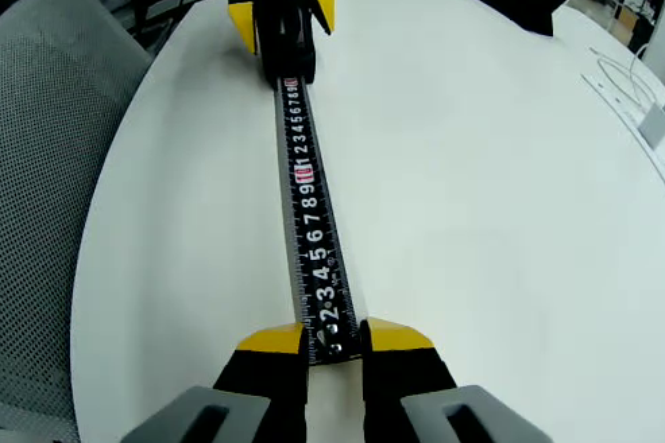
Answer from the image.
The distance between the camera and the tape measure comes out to thirteen centimetres.
